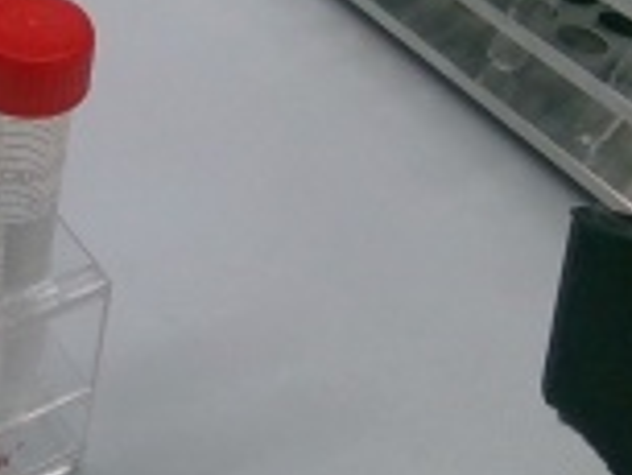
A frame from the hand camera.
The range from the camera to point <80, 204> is 11.2 inches.
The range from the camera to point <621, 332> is 3.8 inches.
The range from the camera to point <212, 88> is 13.7 inches.
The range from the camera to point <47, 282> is 6.7 inches.
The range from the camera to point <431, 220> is 12.8 inches.
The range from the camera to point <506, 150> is 14.4 inches.
